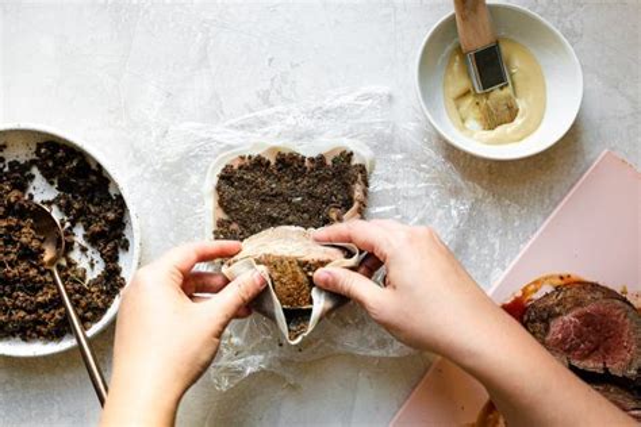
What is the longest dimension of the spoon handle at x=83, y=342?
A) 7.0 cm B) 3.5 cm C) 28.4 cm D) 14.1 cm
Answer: D
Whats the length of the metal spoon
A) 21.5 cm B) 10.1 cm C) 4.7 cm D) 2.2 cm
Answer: A
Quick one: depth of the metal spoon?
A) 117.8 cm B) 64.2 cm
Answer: A
